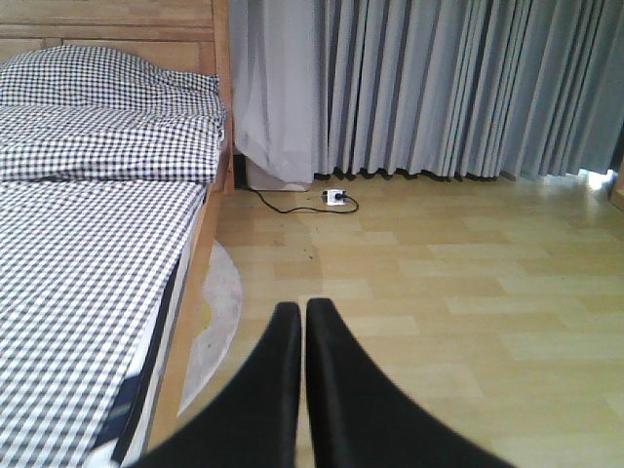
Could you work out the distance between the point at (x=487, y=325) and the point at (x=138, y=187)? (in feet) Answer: 3.9 feet
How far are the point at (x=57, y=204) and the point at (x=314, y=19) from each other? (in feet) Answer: 5.0 feet
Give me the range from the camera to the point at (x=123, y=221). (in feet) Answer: 3.7 feet
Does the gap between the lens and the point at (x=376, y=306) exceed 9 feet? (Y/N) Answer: N
